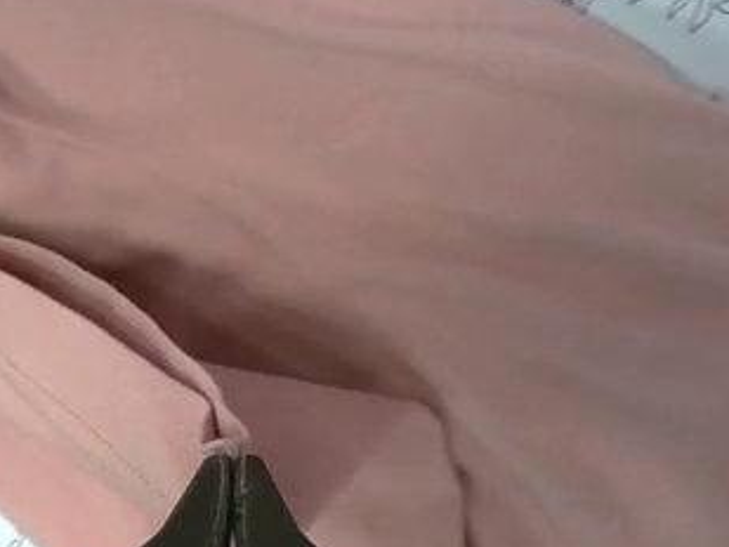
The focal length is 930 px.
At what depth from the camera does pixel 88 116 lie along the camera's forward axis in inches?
8.61

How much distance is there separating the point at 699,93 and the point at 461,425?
0.080 meters

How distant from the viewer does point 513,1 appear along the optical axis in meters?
0.177

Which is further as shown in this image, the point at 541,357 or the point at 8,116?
the point at 8,116

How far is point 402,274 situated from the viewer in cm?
19.8

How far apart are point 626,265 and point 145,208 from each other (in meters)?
0.108

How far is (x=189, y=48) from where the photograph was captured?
20.3 cm

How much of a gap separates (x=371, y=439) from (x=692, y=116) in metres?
0.091

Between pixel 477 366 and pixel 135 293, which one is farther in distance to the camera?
pixel 135 293

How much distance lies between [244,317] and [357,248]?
34 mm

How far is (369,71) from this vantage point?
189 millimetres

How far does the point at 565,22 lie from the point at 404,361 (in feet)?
0.246

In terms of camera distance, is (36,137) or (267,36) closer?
(267,36)

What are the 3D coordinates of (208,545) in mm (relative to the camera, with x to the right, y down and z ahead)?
(-17, 30, 100)

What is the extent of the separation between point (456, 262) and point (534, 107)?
0.034 m

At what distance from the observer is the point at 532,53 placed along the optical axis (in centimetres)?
17.5

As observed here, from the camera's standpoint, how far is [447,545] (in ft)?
0.697

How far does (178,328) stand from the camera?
223 mm

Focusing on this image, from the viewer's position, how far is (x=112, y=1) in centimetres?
20.6

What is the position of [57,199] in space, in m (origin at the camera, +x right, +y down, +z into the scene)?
(-0.075, -0.018, 0.222)

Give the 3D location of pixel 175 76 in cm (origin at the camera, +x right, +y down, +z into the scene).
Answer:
(-4.2, -4.4, 20.7)
